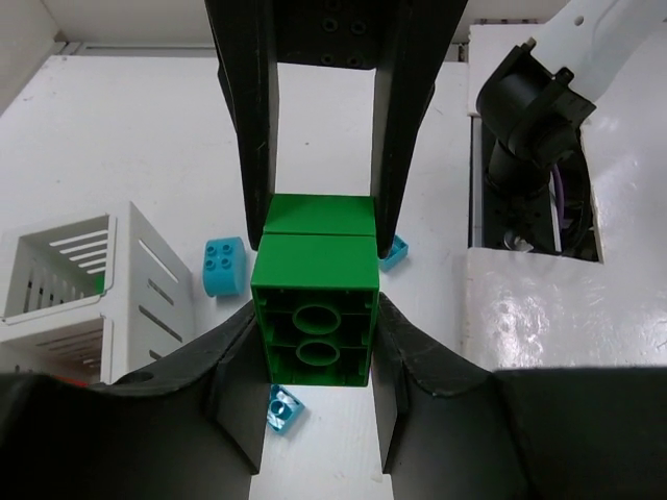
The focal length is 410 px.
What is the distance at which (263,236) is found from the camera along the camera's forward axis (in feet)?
0.374

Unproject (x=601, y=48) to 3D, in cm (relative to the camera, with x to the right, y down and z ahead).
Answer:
(19.7, -15.4, 30.0)

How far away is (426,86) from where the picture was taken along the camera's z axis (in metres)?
0.104

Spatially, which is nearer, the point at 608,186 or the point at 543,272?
the point at 543,272

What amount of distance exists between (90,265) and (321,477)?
0.926ft

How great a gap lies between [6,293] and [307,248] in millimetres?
305

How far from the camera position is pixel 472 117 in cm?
52.2

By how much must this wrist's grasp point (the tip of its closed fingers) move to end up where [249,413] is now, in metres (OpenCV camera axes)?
(-0.016, 0.023, -0.048)

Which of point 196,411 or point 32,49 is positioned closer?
point 196,411

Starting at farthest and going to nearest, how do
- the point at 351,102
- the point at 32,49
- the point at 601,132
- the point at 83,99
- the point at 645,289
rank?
the point at 32,49
the point at 83,99
the point at 351,102
the point at 601,132
the point at 645,289

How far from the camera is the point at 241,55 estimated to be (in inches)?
3.93

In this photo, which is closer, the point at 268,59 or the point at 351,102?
the point at 268,59

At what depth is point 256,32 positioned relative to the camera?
0.322ft

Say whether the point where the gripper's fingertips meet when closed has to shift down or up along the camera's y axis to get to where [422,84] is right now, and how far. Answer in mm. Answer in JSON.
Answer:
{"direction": "up", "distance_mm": 60}

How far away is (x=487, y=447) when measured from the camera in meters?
0.039

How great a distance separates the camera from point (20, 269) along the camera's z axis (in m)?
0.318

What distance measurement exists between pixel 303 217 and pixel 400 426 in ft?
0.220

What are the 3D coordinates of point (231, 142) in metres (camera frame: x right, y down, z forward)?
(-0.139, -0.151, 0.541)

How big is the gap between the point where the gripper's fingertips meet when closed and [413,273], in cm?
28.3

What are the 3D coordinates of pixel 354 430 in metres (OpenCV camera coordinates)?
(0.016, 0.151, 0.351)

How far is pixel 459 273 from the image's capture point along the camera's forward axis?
1.361ft

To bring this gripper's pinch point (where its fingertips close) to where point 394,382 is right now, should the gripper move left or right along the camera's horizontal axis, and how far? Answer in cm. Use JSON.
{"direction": "right", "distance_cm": 1.7}

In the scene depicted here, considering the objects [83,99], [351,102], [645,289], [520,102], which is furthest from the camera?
[83,99]

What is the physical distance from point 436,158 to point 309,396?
0.310 meters

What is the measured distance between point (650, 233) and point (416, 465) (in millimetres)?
463

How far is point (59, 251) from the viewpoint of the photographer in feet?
1.155

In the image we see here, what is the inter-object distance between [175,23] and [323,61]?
681 millimetres
